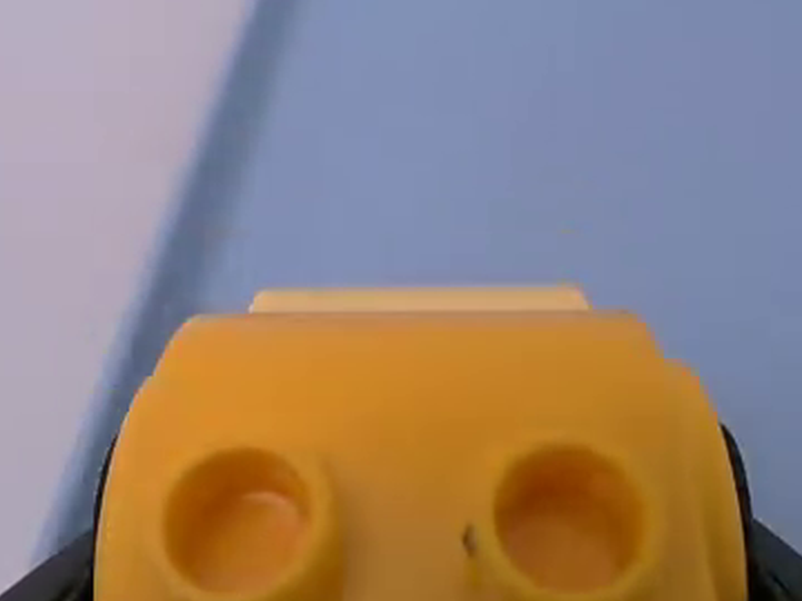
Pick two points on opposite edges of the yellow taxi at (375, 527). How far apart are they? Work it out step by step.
True span ≈ 5.5 cm
Endpoints: (99, 527), (740, 527)
Span in pixels = 740 − 99 = 641 px
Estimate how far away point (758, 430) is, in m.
0.149
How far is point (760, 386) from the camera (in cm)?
15.3
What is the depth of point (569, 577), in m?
0.067
